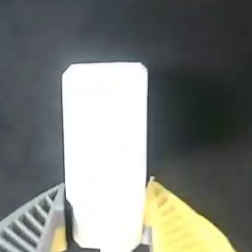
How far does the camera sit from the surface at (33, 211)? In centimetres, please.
11.0
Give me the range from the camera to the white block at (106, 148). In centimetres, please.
11.1
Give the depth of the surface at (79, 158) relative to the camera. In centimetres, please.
11.2
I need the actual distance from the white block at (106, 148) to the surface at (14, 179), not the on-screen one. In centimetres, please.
5.8
